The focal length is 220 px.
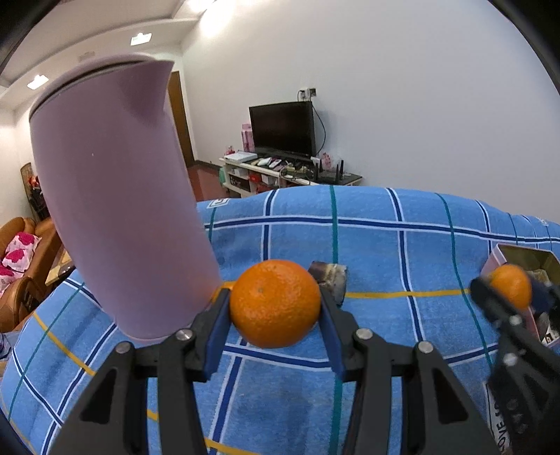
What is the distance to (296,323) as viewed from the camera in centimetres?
8.9

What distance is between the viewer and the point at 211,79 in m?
2.33

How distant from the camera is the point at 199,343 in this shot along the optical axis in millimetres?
72

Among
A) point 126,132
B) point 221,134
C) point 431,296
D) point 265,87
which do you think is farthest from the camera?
point 221,134

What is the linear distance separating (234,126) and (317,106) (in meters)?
1.37

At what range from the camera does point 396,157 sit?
1.14m

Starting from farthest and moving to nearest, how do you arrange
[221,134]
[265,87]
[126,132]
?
[221,134] → [265,87] → [126,132]

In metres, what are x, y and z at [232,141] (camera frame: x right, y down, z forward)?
(-0.545, -1.306, 2.604)

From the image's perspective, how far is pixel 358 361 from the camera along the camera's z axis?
6.5 centimetres

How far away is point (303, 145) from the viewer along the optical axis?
5.062ft

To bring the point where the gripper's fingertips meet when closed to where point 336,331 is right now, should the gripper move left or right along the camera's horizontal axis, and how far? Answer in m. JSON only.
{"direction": "right", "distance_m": 0.026}

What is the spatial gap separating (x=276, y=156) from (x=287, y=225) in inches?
69.00

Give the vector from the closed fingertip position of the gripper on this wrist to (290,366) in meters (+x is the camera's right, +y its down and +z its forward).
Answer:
(0.013, 0.059, 0.007)

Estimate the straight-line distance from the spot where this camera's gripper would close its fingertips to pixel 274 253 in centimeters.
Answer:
10.5

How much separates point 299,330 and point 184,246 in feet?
0.36

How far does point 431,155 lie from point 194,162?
157.87 inches

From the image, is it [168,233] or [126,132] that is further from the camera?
[168,233]

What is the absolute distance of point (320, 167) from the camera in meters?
1.42

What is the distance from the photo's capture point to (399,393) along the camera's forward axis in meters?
0.10

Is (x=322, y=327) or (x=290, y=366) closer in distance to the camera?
(x=322, y=327)

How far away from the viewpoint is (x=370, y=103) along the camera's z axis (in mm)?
1087

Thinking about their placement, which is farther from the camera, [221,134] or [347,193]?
[221,134]

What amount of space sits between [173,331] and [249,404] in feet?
0.29

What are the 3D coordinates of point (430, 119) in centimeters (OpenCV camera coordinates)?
(89.3, -68.5, 83.2)

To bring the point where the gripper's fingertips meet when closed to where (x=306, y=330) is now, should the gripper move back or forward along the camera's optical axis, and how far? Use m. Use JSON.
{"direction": "back", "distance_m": 0.038}

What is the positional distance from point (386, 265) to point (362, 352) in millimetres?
160

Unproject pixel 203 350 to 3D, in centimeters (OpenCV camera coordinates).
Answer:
(-2.6, 4.1, 6.9)
